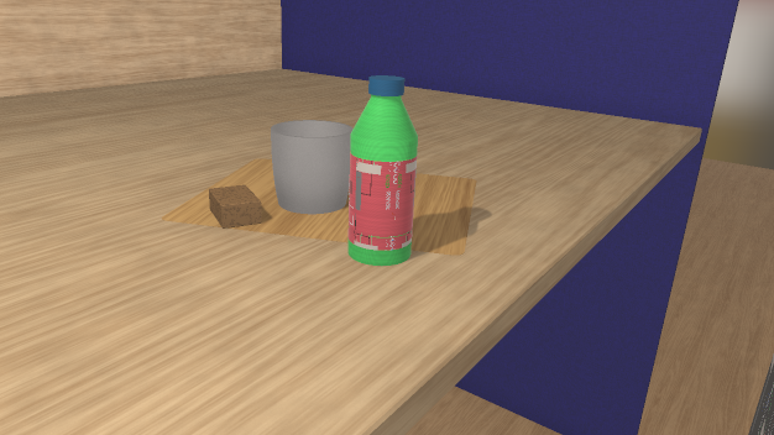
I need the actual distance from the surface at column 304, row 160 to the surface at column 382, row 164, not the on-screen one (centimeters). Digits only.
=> 14.3
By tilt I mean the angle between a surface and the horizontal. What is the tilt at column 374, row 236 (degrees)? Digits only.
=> 90
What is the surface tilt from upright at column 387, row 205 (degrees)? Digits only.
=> 0
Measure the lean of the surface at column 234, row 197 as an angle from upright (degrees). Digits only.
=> 89
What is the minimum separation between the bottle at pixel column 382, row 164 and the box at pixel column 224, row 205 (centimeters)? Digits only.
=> 10.6
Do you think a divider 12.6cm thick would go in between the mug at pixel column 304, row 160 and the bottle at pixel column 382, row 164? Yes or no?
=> no
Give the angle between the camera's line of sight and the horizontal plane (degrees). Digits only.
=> 21
